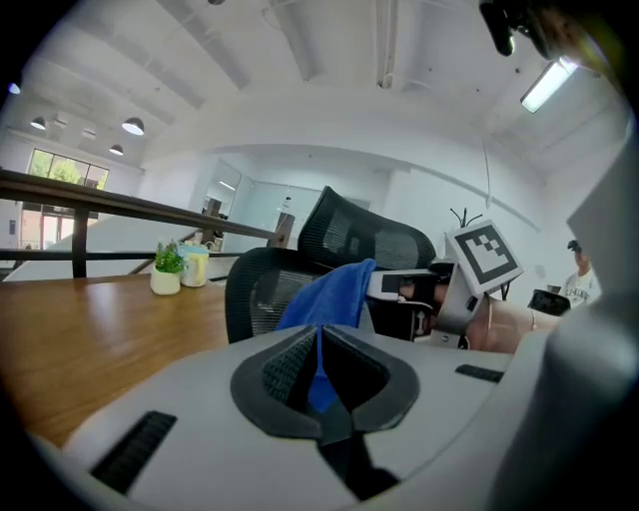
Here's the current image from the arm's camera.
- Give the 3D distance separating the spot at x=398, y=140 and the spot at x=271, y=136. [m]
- 1.67 meters
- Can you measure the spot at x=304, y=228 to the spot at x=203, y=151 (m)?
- 3.57 meters
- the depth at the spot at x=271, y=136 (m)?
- 1.75 meters
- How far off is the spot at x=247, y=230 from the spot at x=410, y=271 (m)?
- 1.17 meters
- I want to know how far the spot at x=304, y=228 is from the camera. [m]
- 0.21 meters
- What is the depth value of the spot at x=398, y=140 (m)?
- 1.38 meters
